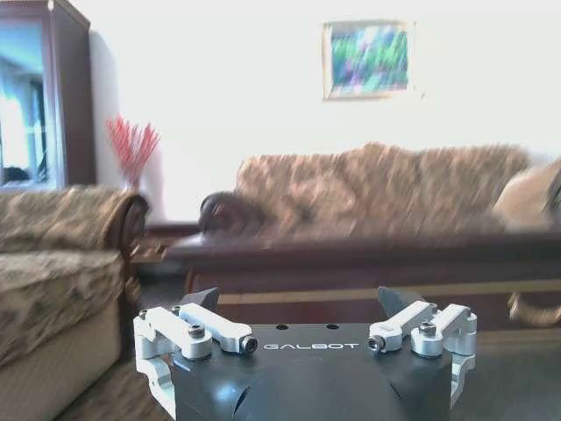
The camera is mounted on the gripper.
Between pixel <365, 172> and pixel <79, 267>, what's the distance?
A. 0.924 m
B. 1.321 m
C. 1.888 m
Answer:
C. 1.888 m
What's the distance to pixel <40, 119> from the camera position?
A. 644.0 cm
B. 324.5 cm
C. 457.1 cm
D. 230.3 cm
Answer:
D. 230.3 cm
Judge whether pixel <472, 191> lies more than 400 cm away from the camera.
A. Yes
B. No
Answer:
B. No
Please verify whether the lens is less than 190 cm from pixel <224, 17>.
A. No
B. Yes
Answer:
A. No
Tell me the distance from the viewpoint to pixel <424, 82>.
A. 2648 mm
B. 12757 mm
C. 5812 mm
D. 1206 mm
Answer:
A. 2648 mm
